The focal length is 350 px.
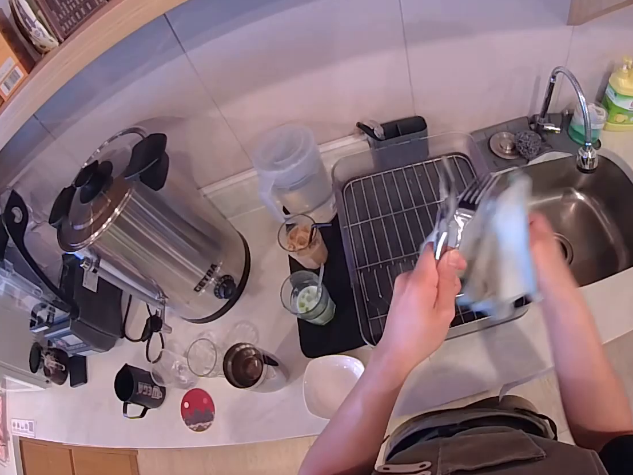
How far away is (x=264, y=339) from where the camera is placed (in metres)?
0.73

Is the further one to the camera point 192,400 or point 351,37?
point 192,400

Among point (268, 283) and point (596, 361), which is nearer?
point (596, 361)

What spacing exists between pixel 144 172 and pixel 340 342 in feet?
1.63

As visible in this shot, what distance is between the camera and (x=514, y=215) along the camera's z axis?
0.30 meters

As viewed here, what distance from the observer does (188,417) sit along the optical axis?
0.70 m

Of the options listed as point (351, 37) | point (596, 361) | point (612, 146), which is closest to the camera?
point (596, 361)

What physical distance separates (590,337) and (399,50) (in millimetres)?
604

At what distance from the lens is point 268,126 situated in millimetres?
745

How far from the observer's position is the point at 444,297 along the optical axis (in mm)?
335

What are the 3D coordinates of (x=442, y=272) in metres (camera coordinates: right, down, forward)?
(0.126, 0.036, 0.338)

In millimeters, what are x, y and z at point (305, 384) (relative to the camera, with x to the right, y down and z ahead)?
(-32, 281, 640)

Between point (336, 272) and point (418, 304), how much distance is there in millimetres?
418

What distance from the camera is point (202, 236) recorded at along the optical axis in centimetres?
71.0

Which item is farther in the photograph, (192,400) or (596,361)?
(192,400)

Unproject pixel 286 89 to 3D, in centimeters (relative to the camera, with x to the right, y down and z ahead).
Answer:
(-7.3, -29.9, 67.6)

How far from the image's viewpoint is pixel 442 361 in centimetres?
60.5

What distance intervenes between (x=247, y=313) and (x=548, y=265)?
0.64 metres

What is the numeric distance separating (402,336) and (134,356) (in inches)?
30.48

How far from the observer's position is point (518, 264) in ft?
1.04

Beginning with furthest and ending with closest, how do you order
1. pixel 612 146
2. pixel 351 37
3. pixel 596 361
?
pixel 612 146 > pixel 351 37 > pixel 596 361

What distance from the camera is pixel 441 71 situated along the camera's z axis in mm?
668

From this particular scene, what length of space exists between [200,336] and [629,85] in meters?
1.25
